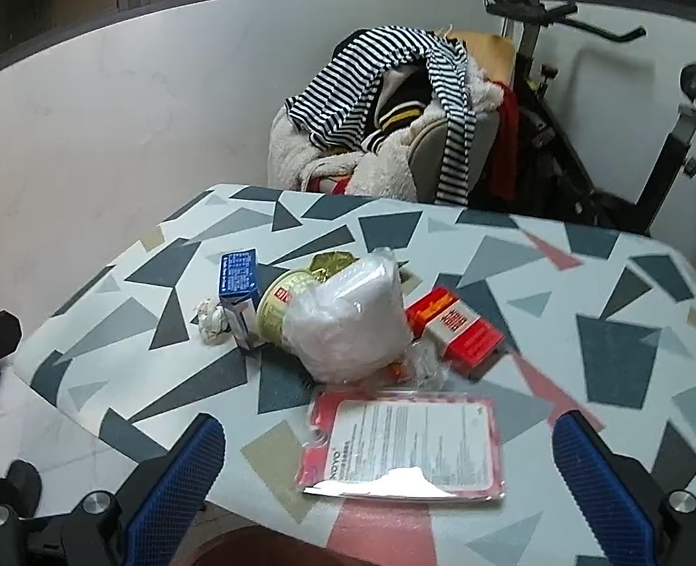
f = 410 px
- Point to the pink-edged flat packet, then give the depth in millimetres.
- (410, 443), 304 mm
- Give the pixel coordinates of any garment.
- (379, 67)
- Pixel (612, 170) is how far from the camera? Roughly is fine.
- 1149 mm.
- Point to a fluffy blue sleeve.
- I'd need a view that shows the fluffy blue sleeve, and this one doesn't.
